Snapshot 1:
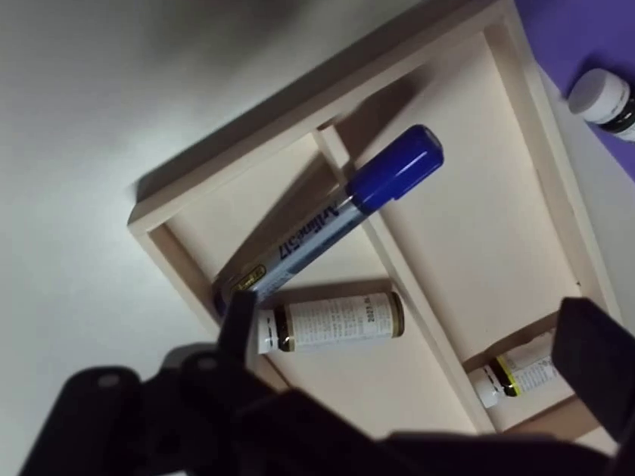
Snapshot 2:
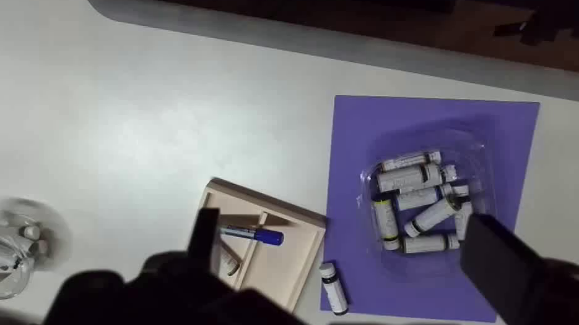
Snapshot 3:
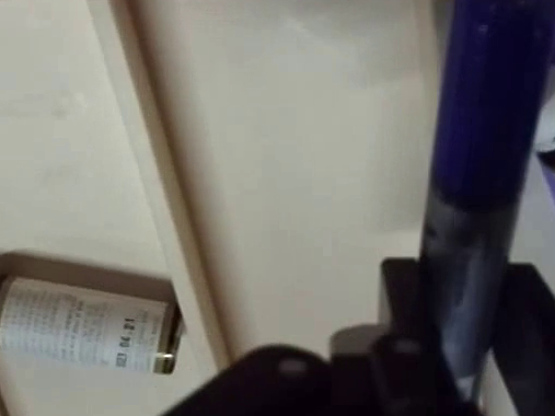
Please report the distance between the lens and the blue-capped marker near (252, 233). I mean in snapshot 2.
63.0 centimeters
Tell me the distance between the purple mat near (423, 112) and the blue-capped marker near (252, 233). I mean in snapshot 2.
28.4 centimeters
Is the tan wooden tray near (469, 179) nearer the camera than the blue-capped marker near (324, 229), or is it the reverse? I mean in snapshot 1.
the blue-capped marker
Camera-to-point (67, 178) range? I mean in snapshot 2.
66.3 centimeters
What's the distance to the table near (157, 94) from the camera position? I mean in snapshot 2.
62.6 centimeters
